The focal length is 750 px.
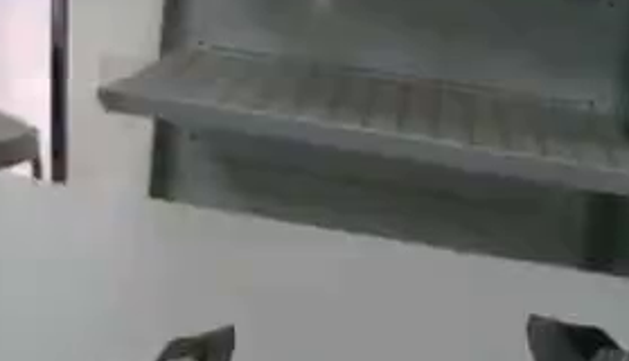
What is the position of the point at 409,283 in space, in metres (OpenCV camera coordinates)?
(0.072, 0.077, 0.559)

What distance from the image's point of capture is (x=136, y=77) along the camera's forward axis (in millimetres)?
1292

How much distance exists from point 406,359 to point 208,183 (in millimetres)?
1182

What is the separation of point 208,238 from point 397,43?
3.174ft

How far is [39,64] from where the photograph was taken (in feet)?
6.16

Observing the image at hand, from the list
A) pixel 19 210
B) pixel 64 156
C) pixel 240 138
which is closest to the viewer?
pixel 19 210

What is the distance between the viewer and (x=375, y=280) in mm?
558

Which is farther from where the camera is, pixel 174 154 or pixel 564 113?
pixel 174 154

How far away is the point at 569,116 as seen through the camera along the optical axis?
1383 millimetres

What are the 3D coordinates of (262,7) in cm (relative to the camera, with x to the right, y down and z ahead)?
(-10.0, -34.2, 149.9)

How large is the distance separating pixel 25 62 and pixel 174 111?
873 millimetres

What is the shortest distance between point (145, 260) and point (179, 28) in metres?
1.07

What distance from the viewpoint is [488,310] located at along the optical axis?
0.53 metres

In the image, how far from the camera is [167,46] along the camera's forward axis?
1.55 metres

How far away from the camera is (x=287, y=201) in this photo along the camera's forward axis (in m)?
1.58

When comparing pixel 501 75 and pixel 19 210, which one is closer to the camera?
pixel 19 210

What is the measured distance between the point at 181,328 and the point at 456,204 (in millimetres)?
1113

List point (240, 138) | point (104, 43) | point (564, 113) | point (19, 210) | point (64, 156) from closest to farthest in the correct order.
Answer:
point (19, 210) → point (64, 156) → point (564, 113) → point (240, 138) → point (104, 43)

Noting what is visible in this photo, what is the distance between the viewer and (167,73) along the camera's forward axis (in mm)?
1332

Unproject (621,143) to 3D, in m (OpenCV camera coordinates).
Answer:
(0.535, -0.065, 1.265)

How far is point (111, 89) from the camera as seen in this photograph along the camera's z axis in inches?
47.67

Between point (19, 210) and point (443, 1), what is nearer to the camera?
point (19, 210)

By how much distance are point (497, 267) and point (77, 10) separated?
4.767 ft
